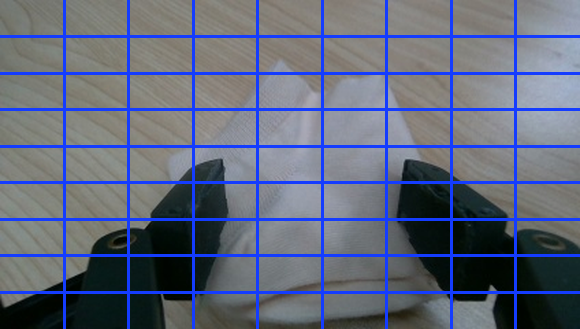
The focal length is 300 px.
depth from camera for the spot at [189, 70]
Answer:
Approx. 0.154 m.
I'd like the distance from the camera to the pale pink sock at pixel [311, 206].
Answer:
Approx. 0.095 m.
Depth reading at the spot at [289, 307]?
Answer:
Approx. 0.084 m.
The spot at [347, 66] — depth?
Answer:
Approx. 0.148 m.
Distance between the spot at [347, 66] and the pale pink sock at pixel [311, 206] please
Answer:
Approx. 0.084 m.
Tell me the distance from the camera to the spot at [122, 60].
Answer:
Approx. 0.161 m.
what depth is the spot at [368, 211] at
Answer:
Approx. 0.094 m.
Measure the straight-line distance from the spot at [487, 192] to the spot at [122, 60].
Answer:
Approx. 0.186 m.
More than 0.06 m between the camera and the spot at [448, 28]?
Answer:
Yes.
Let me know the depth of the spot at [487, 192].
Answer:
Approx. 0.114 m.
